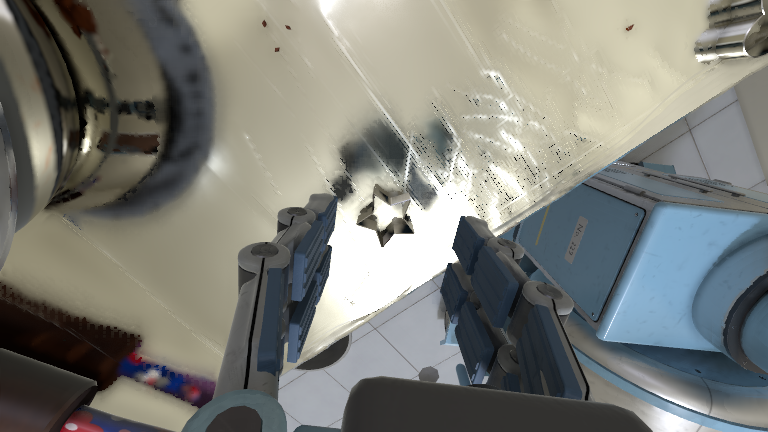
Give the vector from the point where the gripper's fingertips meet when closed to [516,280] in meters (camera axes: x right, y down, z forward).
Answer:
(0.043, 0.000, -0.037)

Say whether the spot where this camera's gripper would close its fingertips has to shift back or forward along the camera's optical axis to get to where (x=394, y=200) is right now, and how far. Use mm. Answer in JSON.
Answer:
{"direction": "forward", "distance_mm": 69}

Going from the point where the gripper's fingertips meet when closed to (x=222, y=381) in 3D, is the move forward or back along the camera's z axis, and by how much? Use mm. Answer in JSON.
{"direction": "back", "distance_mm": 89}

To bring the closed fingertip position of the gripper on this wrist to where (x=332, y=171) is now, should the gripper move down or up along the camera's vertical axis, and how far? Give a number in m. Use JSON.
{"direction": "up", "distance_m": 0.055}

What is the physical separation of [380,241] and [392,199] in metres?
0.031

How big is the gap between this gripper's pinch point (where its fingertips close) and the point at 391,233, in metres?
0.075

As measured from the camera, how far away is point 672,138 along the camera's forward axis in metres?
0.951

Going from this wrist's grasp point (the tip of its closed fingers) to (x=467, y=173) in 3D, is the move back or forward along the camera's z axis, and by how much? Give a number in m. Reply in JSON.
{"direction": "forward", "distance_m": 0.070}

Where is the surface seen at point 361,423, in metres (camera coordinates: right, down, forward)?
(-0.002, 0.018, 0.026)

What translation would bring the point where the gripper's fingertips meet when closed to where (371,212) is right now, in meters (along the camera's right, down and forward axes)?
(-0.013, -0.026, 0.068)

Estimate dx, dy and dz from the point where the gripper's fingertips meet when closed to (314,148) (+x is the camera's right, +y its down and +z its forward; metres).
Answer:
(-0.052, -0.070, 0.064)

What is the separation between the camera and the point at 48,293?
25.6cm

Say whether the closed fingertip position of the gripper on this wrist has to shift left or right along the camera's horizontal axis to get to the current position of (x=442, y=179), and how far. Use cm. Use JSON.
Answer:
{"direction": "right", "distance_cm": 3.7}

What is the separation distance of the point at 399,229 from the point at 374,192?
0.034 m

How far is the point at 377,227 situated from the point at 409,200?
0.033 m

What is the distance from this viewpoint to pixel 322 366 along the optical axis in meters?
0.960

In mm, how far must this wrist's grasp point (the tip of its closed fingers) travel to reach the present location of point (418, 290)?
1050

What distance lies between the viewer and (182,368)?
286 millimetres

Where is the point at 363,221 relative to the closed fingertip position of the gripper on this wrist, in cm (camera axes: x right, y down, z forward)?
(-1.9, -1.9, 7.5)

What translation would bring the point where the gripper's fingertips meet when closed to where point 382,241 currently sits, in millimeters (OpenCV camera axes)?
(-5, -4, 82)
